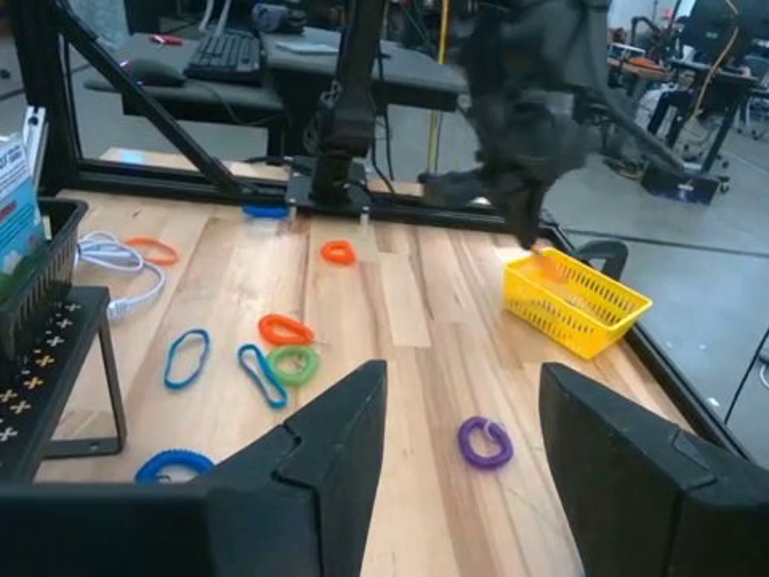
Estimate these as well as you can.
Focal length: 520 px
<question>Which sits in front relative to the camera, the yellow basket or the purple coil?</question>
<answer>The purple coil</answer>
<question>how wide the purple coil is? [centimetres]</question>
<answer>5.0 centimeters</answer>
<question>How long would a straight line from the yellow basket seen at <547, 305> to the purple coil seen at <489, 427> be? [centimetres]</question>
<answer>18.7 centimeters</answer>
